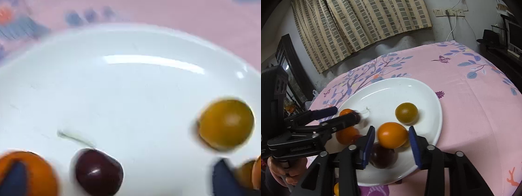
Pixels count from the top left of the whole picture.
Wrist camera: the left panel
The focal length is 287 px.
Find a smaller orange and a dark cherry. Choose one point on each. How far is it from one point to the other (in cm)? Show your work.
Smaller orange: at (36, 188), depth ≈ 14.2 cm
Dark cherry: at (98, 172), depth ≈ 15.0 cm
Difference across the image ≈ 3.3 cm
Depth difference = 15.0 − 14.2 = 0.8 cm
Straight-line distance = √(difference across the image² + depth difference²) = √(3.3² + 0.8²) = 3.4 cm
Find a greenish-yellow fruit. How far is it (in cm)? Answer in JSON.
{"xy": [225, 124], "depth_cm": 18.3}
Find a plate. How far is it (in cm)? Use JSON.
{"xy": [145, 63], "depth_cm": 24.5}
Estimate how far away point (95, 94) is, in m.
0.23
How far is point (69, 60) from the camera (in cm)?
23.2
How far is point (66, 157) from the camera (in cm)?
19.0
